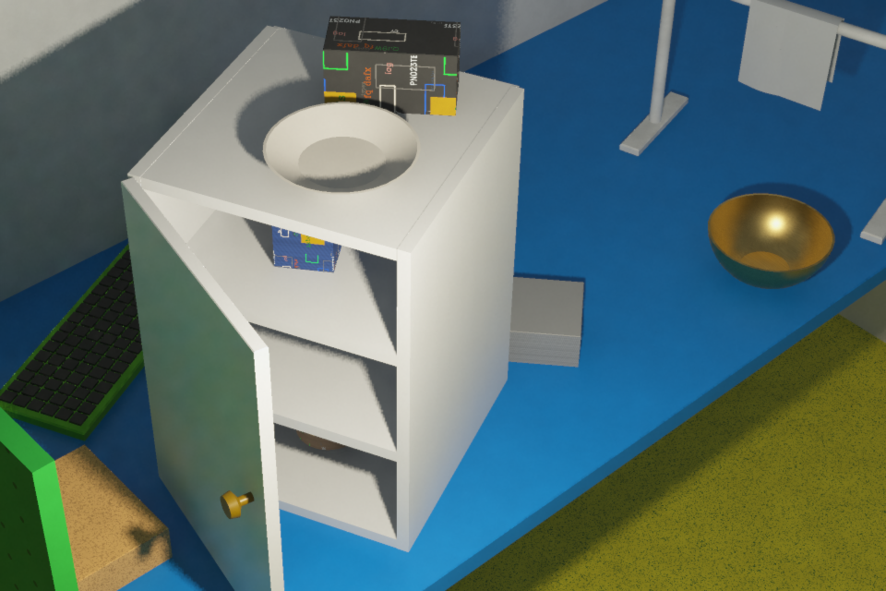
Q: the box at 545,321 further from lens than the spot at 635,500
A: no
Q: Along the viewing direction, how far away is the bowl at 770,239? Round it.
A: 8ft
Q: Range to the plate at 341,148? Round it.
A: 6ft
